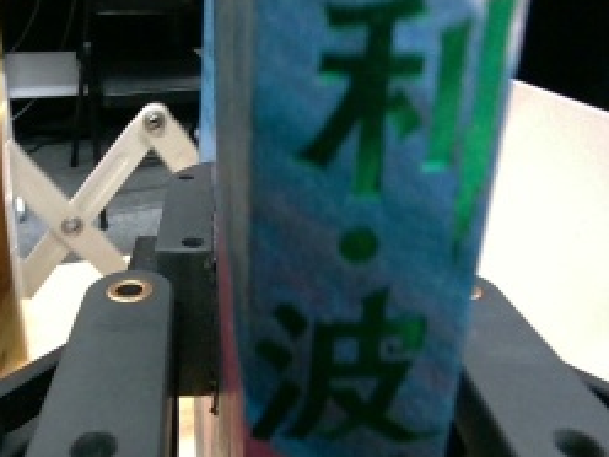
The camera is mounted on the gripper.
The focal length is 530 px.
1. Report the depth value at pixel x=84, y=111.
63.1 in.
2. Need the camera-distance difference: pixel x=551, y=67 minus pixel x=588, y=330.
40.7 in.
3. How far into the scene is the upright book near x=359, y=234, counting from the camera?
1.9 in.
4. Tell me how far into the scene pixel x=593, y=254 sits, measured from the camera.
9.5 in.
5. distance camera pixel x=67, y=148
74.1 in.
